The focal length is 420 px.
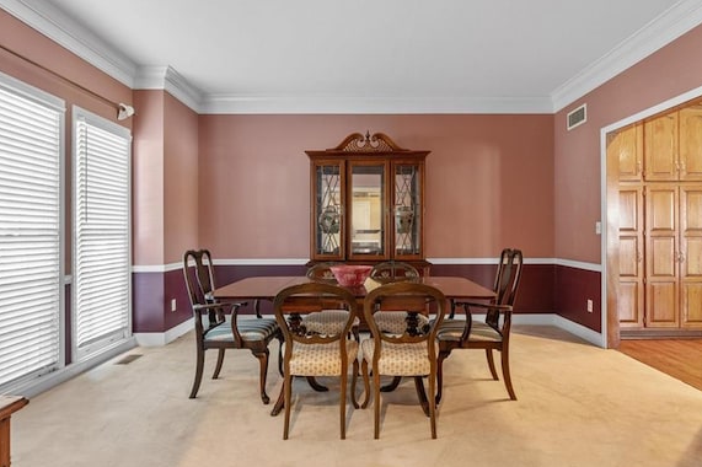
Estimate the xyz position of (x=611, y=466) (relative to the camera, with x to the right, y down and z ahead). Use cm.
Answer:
(121, 108, 192)

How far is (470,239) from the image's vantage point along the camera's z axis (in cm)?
480

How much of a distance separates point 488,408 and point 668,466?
896 mm

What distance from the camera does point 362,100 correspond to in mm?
4743

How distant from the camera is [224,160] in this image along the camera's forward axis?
4.89m

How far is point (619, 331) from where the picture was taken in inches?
152

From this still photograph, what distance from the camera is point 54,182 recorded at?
3064 mm

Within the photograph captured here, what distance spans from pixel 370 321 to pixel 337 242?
2.32 meters

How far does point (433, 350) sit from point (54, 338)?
8.79 feet

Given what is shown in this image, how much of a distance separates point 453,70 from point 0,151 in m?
3.51

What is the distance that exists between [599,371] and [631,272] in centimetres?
147

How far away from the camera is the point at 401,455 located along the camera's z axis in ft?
6.67

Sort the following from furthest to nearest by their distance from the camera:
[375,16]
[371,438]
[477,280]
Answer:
[477,280] > [375,16] > [371,438]

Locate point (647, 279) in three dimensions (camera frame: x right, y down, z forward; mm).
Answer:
(2978, 462, 4133)

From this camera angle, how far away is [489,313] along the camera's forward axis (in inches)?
117

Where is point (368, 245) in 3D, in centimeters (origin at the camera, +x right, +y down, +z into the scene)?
(18, 12, 440)

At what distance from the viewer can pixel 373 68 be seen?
12.9ft

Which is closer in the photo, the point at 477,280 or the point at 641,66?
the point at 641,66

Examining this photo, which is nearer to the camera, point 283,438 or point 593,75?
point 283,438

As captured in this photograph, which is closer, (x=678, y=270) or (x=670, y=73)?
(x=670, y=73)

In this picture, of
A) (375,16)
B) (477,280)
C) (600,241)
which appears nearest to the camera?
(375,16)

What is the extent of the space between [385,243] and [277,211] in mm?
1353

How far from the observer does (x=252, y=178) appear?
16.0 feet
